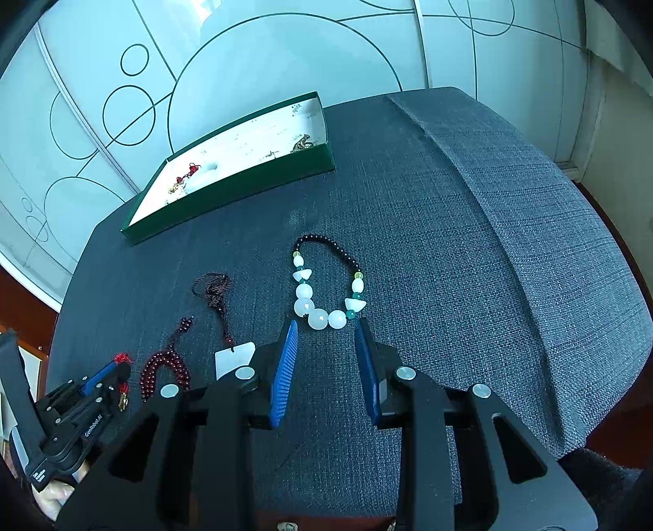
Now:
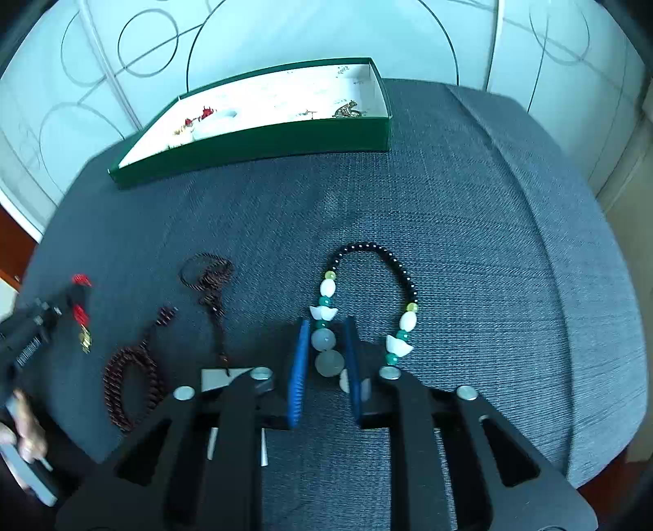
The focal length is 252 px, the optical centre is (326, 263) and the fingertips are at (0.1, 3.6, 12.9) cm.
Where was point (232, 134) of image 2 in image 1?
[216, 183]
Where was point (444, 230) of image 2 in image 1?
[381, 217]
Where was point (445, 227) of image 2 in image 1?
[382, 214]
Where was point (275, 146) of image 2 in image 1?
[250, 186]
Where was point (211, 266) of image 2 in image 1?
[214, 280]
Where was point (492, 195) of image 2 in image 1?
[425, 178]
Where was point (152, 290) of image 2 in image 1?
[171, 312]
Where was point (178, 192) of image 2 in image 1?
[181, 238]
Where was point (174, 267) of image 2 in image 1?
[187, 289]
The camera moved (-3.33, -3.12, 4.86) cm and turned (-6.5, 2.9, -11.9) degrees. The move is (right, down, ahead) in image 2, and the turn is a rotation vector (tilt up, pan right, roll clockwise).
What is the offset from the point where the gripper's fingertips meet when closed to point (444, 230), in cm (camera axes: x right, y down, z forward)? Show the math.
Match in image 1: (381, 217)
Lens distortion: too large to triangulate
Depth ≈ 15.3 cm
Right of the camera ≈ 7.9 cm
Down from the camera ≈ -2.2 cm
From the fingertips = (right, down, depth) - fingertips = (7.9, -2.2, 15.3) - (0.1, 3.6, 12.9) = (7.8, -5.8, 2.4) cm
Would the fingertips close on that exact spot? no
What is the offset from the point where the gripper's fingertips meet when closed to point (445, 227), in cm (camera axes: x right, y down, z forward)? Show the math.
Match in image 1: (382, 214)
Lens distortion: too large to triangulate
Depth ≈ 15.4 cm
Right of the camera ≈ 8.0 cm
Down from the camera ≈ -2.5 cm
From the fingertips = (right, down, depth) - fingertips = (8.0, -2.5, 15.4) - (0.1, 3.6, 12.9) = (7.9, -6.1, 2.5) cm
Would the fingertips close on that exact spot? no
